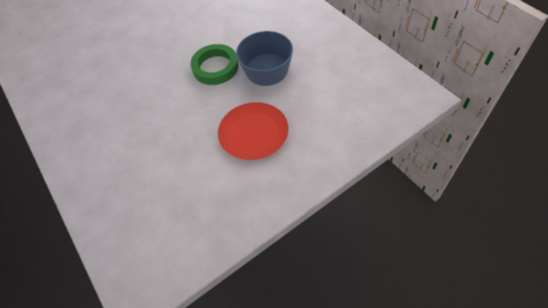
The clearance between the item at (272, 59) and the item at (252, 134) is 5.3 cm.
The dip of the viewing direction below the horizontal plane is 57 degrees.
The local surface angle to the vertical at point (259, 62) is 90 degrees.
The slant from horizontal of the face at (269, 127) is 0 degrees.
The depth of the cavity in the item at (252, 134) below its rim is 0.8 cm.
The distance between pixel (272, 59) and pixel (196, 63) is 17.7 cm.
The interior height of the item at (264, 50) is 5.6 cm.
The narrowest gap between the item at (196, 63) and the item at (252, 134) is 8.8 cm.
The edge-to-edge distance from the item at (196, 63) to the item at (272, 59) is 1.3 cm.
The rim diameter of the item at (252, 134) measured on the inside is 14.5 cm.
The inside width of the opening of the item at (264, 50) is 12.0 cm.
